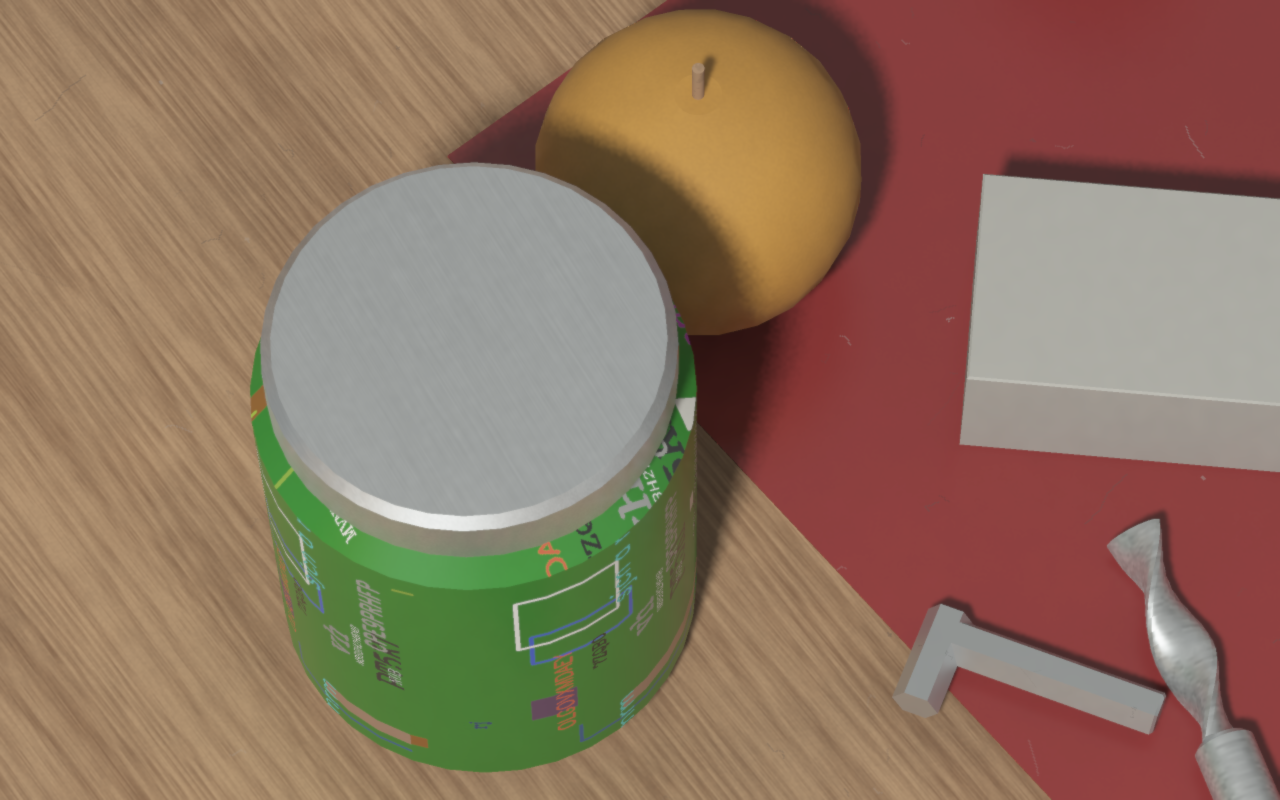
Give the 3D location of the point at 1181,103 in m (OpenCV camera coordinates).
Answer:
(0.118, -0.064, 1.054)

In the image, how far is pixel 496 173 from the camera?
919mm

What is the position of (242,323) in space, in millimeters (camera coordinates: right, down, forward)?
(-85, -16, 1032)

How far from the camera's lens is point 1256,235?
3.295ft

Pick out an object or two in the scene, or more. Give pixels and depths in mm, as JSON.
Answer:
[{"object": "hex key", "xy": [1018, 669], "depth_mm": 983}]

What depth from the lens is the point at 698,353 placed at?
3.369 feet

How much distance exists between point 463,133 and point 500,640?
168mm

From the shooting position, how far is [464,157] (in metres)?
1.050

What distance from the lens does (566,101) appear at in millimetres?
996

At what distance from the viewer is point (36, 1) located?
1.070 metres

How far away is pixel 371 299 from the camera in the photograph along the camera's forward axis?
2.974 ft

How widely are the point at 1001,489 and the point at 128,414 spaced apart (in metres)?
0.184

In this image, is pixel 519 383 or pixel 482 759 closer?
pixel 519 383

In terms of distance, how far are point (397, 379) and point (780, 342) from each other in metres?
0.150

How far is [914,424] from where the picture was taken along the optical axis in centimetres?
101.9

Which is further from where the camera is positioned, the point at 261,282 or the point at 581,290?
the point at 261,282

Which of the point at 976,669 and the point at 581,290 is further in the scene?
the point at 976,669

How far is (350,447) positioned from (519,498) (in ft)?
0.108
